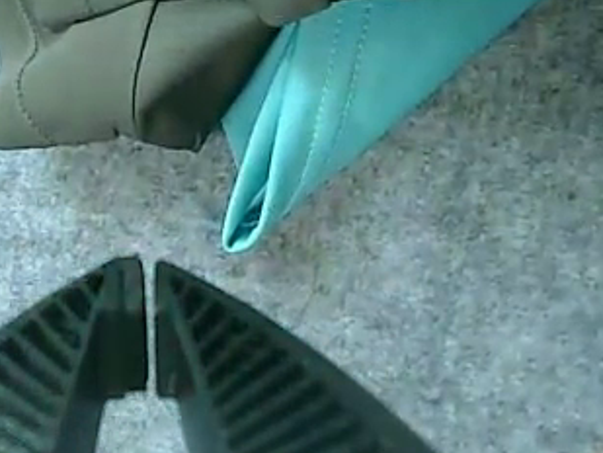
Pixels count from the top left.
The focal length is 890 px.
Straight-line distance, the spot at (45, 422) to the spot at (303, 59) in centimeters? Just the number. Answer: 12.4
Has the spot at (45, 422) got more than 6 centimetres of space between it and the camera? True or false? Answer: True
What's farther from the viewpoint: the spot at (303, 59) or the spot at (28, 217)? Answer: spot at (28, 217)
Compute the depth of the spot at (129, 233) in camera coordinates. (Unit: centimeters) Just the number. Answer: 24.7
